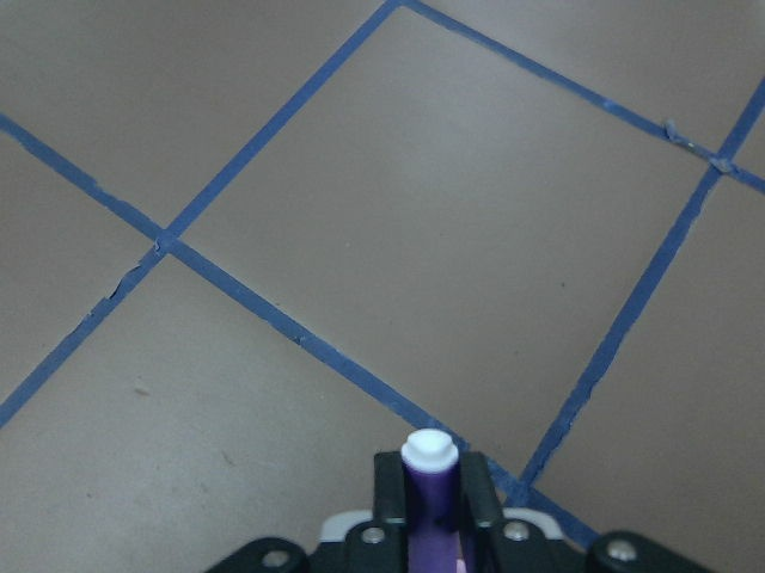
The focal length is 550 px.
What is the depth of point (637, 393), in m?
0.294
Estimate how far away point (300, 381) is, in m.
0.298
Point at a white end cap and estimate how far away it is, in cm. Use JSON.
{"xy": [428, 453], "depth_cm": 14.1}
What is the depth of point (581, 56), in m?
0.374
